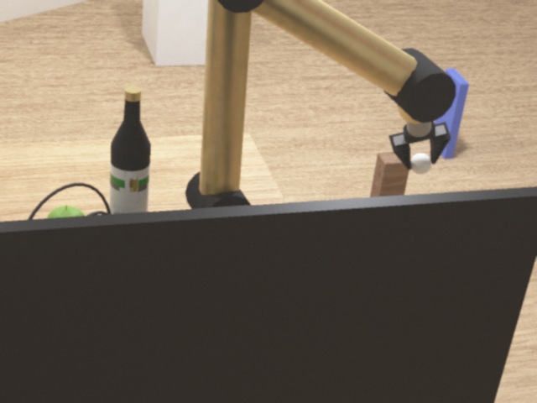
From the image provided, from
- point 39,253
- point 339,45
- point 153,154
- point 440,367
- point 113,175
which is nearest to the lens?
point 39,253

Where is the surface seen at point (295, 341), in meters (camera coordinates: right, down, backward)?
(0.032, 0.166, -1.232)

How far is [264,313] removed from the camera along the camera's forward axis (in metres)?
1.196

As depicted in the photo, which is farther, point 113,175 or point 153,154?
point 153,154

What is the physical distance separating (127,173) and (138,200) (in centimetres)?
6.4

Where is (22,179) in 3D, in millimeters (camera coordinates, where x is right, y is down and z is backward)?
(-512, -46, -2163)

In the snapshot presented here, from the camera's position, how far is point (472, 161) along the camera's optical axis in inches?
158.73

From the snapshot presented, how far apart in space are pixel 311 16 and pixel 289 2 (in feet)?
0.150

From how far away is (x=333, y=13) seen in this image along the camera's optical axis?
5.758 feet

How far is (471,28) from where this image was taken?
523.3 cm

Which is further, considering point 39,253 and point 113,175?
point 113,175

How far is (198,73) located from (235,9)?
2.788 meters

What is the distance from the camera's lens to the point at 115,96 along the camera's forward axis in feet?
13.769

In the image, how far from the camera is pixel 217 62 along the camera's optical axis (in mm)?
1762

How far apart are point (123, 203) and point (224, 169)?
0.761 ft

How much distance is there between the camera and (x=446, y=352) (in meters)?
1.314

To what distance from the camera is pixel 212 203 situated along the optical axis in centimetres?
188.5
